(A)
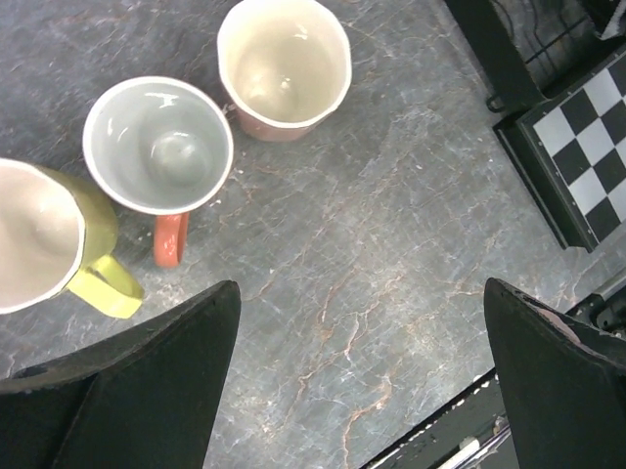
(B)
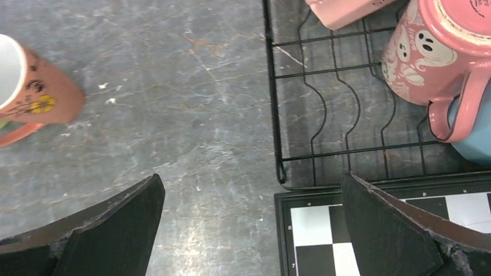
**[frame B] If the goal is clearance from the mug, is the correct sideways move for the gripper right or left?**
left

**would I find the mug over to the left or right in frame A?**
left

